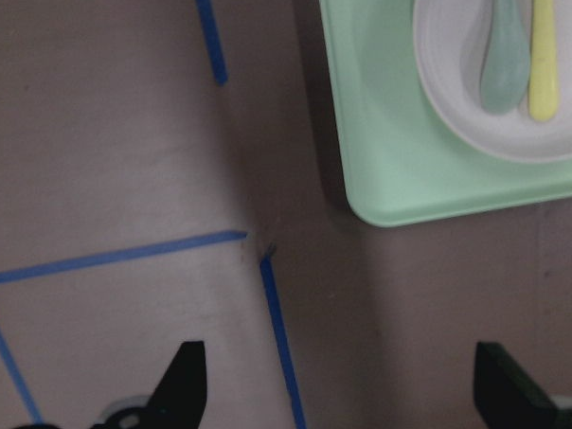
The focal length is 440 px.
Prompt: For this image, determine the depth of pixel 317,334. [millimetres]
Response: 391

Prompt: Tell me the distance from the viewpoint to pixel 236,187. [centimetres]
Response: 34.4

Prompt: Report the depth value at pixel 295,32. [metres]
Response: 0.309

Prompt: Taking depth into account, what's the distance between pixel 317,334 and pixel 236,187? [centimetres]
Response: 15.2

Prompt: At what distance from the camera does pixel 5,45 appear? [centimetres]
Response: 30.1

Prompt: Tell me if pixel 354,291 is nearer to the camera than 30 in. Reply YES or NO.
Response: YES

